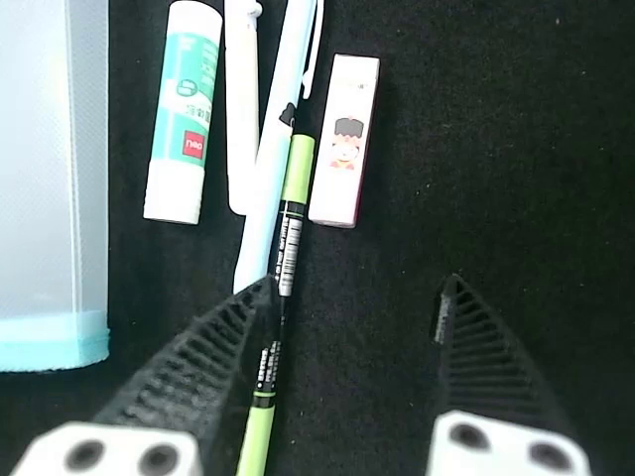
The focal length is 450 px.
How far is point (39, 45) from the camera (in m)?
0.190
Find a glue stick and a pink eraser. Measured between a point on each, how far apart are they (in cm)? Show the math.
Glue stick: pixel (184, 125), depth ≈ 16.5 cm
Pink eraser: pixel (344, 138), depth ≈ 15.6 cm
Gap in the image plane ≈ 5.8 cm
Depth gap = 16.5 - 15.6 = 0.9 cm
Straight-line distance = √(gap in the image plane² + depth gap²) = √(5.8² + 0.9²) = 5.9 cm
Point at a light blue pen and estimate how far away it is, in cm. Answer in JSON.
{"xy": [278, 150], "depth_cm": 16.3}
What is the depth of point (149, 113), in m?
0.186
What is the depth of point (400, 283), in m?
0.165
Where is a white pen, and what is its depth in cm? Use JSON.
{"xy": [240, 98], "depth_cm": 17.1}
